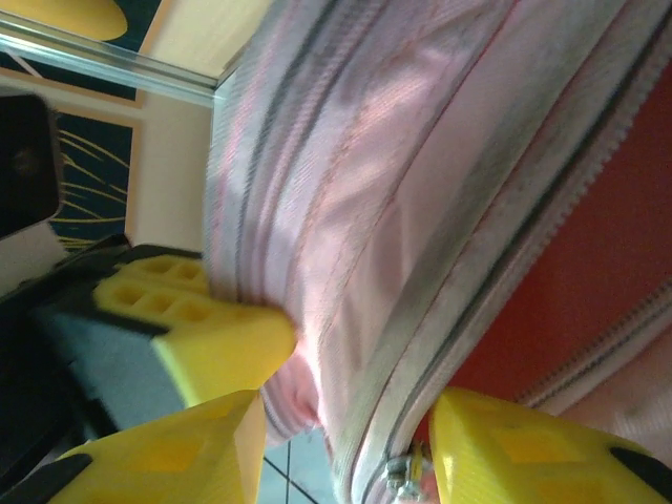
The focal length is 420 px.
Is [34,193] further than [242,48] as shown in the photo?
No

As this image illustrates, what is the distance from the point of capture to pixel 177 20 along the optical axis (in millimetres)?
554

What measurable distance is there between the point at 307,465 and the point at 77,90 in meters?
0.644

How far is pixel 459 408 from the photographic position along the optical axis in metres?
0.077

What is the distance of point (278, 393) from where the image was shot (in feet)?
0.495

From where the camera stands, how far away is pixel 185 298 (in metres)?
0.132

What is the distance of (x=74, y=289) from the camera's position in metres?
0.135

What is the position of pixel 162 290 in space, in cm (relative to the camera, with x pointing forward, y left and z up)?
(13.5, 5.7, -1.1)

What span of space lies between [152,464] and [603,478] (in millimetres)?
68

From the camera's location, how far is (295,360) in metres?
0.144

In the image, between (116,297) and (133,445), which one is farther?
(116,297)

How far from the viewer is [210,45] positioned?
60.8cm

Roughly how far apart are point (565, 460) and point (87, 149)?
0.753m

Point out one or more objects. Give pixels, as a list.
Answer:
- bag (420, 158)

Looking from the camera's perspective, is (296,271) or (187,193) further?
(187,193)

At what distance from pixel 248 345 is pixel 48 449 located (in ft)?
0.246

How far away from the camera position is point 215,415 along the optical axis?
0.255ft

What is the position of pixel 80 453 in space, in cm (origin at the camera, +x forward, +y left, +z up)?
(6.5, 4.1, -3.1)
